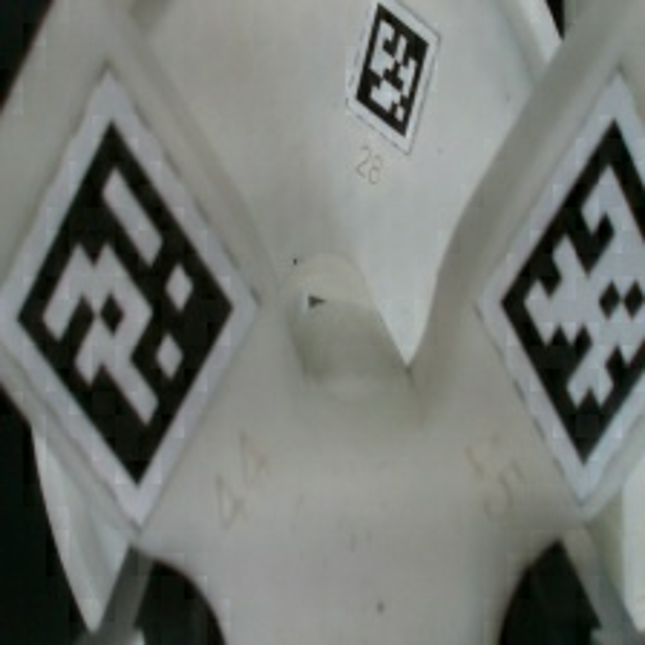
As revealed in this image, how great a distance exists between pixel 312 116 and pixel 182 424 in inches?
4.55

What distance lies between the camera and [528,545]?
0.067 meters

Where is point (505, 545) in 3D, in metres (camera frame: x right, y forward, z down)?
(0.026, 0.067, 0.019)

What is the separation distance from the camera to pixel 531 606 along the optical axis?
2.72 inches

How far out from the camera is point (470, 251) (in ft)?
0.213

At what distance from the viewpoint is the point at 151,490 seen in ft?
0.202

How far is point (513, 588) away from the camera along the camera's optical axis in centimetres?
6.9

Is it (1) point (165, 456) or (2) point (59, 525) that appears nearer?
(1) point (165, 456)

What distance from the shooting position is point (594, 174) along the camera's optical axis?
0.061m

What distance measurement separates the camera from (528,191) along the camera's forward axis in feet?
0.200

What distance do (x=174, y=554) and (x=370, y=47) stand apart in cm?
12.9

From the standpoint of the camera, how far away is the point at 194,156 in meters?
0.058

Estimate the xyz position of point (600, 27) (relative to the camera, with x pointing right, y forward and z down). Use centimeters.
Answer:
(3.6, 6.0, -2.2)

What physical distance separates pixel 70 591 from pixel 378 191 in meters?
0.150

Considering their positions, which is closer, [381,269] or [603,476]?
[603,476]

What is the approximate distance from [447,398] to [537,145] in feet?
0.075

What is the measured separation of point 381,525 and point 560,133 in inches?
1.51

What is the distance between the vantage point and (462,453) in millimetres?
64

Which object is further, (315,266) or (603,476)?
(315,266)

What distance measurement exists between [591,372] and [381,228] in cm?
11.1

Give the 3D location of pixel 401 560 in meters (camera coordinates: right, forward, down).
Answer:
(0.011, 0.066, 0.020)
